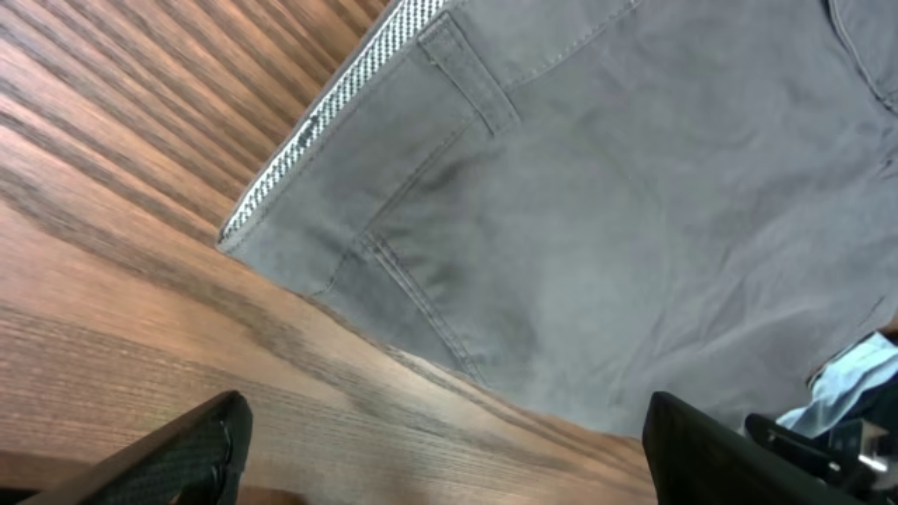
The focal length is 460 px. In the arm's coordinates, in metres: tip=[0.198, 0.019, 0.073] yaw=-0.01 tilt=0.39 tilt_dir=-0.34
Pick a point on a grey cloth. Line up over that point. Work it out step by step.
Grey cloth: pixel (584, 208)
Where the gripper would land: (360, 223)
Error right in the image: about 0.101 m
Error up in the image: about -0.014 m, ignoring height (the point only appears above the landing spot because of the viewpoint)
Image right, in the arm's axes = (cos(yaw), sin(yaw)) = (cos(-0.01), sin(-0.01)) = (1.000, -0.010)
Image up, in the arm's axes = (-sin(yaw), cos(yaw)) = (0.010, 1.000)
Move = error right * image right + error up * image up = 0.101 * (1.000, -0.010) + (-0.014) * (0.010, 1.000) = (0.101, -0.015) m
New position = tip + move = (0.198, 0.019) + (0.101, -0.015) = (0.299, 0.004) m
Length of the move = sqrt(0.101^2 + (-0.015)^2) = 0.102 m
Lined up to begin with (within 0.02 m)? 0.102 >= 0.02, so no
